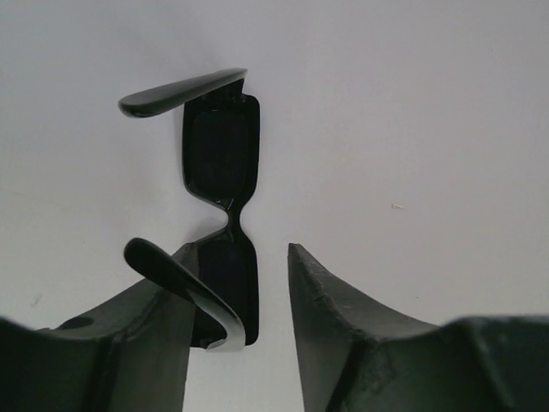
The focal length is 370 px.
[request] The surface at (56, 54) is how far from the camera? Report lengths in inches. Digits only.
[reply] 7.9
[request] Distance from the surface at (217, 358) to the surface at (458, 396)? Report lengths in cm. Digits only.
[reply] 19.8
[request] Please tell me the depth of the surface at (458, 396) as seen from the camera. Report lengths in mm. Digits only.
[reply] 35
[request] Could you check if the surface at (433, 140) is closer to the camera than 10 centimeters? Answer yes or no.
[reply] No.
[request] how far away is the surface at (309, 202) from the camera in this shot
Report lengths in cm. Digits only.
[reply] 22.7
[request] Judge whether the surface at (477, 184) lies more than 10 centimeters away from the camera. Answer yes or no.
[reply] Yes.
